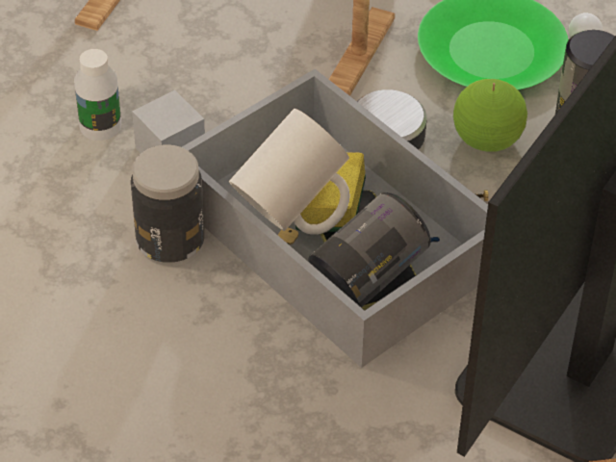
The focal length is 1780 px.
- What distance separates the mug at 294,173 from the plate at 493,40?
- 0.42 m
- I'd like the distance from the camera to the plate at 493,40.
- 2.10 m
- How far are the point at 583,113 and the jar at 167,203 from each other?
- 0.54 m
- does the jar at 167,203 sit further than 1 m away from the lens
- yep
